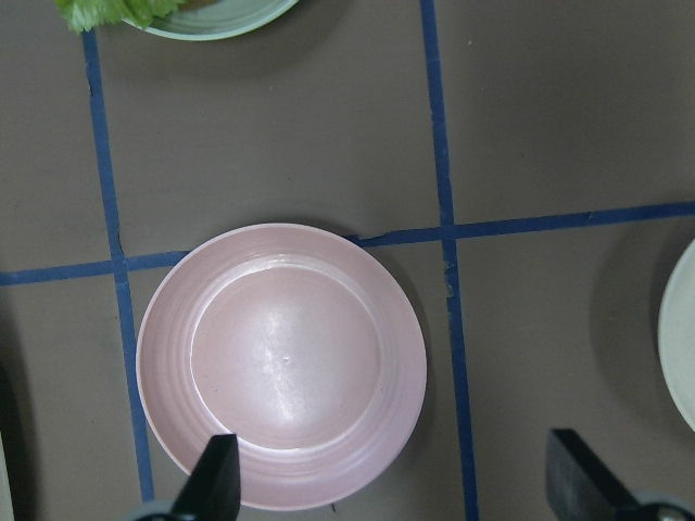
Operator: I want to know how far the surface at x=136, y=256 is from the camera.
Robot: About 37.5 centimetres.
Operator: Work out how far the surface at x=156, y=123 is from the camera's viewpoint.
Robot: About 36.7 centimetres.
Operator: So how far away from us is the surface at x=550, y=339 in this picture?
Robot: About 37.0 centimetres.
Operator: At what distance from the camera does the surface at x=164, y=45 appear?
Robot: About 36.2 centimetres.
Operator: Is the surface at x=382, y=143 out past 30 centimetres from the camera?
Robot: Yes.
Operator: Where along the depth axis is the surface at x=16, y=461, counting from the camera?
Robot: About 38.8 centimetres.
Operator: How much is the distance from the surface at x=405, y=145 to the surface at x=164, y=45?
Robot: About 18.8 centimetres.
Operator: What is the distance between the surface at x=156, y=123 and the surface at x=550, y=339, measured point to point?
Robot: About 32.8 centimetres.
